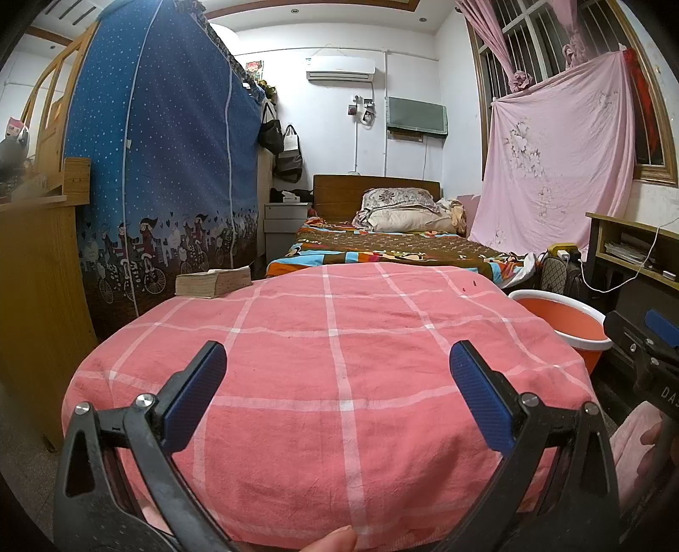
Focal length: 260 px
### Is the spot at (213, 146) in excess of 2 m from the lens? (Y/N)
N.

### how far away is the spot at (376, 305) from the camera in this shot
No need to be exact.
Maybe 0.3 m.

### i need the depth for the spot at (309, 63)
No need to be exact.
I'd estimate 2.3 m.

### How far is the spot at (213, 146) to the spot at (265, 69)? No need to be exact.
My estimate is 2.2 m.

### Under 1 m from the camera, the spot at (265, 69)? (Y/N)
N.

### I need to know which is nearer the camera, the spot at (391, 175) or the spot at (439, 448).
The spot at (439, 448) sits closer.

